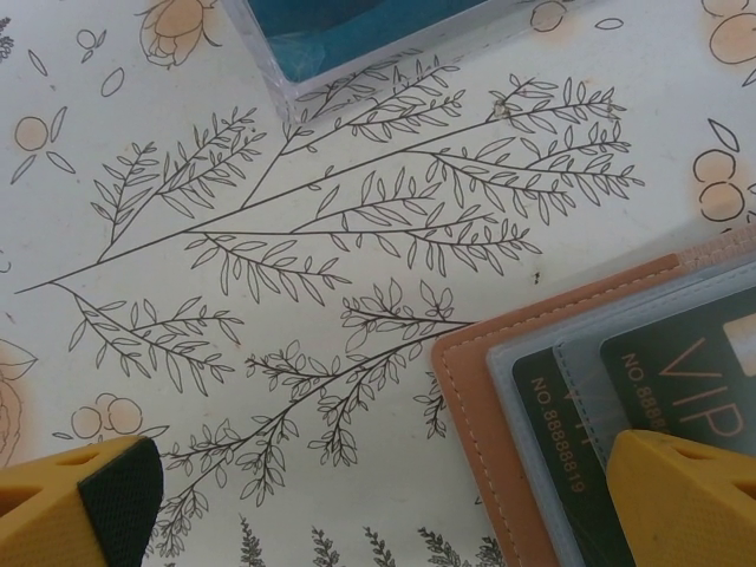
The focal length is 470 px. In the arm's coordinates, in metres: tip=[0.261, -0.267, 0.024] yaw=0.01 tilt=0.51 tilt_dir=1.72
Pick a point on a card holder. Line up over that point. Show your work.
Card holder: at (467, 380)
Going straight down, the gripper lands at: (388, 435)
Offset right in the image ≈ 0.018 m
Offset up in the image ≈ 0.013 m
Image right, in the arm's axes = (cos(yaw), sin(yaw)) = (cos(0.01), sin(0.01)) = (1.000, 0.010)
Image up, in the arm's axes = (-sin(yaw), cos(yaw)) = (-0.010, 1.000)
Move = offset right · image right + offset up · image up = 0.018 · (1.000, 0.010) + 0.013 · (-0.010, 1.000) = (0.018, 0.013) m
Target = tip + move = (0.261, -0.267) + (0.018, 0.013) = (0.279, -0.254) m
Length of the move = √(0.018² + 0.013²) = 0.022 m
Lined up already (within 0.02 m)? 0.022 ≥ 0.02, so no
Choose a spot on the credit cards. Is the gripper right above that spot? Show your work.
Credit cards: at (685, 366)
Going straight down, the gripper lands at: (388, 435)
Offset right in the image ≈ 0.061 m
Offset up in the image ≈ 0.016 m
Image right, in the arm's axes = (cos(yaw), sin(yaw)) = (cos(0.01), sin(0.01)) = (1.000, 0.010)
Image up, in the arm's axes = (-sin(yaw), cos(yaw)) = (-0.010, 1.000)
Move = offset right · image right + offset up · image up = 0.061 · (1.000, 0.010) + 0.016 · (-0.010, 1.000) = (0.061, 0.017) m
Target = tip + move = (0.261, -0.267) + (0.061, 0.017) = (0.322, -0.250) m
Length of the move = √(0.061² + 0.017²) = 0.063 m
Lined up (within 0.02 m)? 0.063 ≥ 0.02, so no
